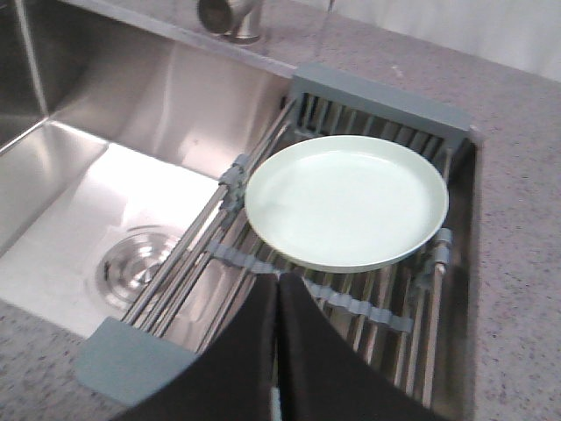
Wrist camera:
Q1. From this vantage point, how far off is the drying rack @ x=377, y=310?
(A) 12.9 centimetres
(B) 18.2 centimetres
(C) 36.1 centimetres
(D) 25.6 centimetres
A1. (C) 36.1 centimetres

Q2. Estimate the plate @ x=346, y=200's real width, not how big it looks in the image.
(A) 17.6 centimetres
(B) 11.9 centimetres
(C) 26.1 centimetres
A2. (A) 17.6 centimetres

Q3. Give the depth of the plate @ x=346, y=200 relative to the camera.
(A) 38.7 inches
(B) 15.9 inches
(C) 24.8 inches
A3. (B) 15.9 inches

